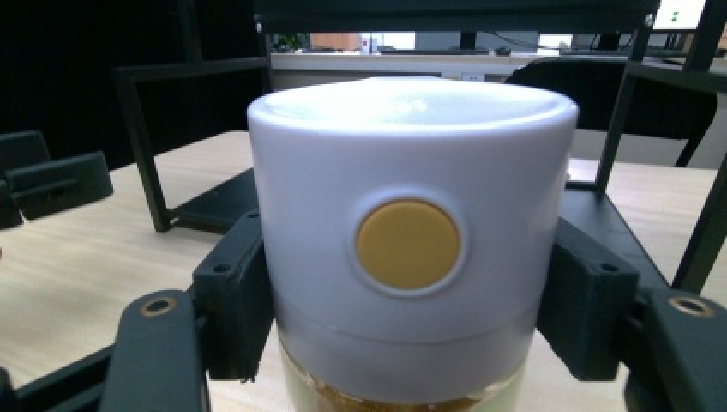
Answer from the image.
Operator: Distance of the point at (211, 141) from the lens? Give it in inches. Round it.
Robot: 26 inches
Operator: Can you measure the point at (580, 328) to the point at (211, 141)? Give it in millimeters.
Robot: 671 millimeters
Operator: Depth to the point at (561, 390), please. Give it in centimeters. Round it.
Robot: 19 centimeters
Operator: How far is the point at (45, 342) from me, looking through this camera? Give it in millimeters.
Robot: 207 millimeters
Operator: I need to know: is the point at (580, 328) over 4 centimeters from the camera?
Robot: Yes
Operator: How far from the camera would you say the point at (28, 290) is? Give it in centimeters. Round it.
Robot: 25 centimeters
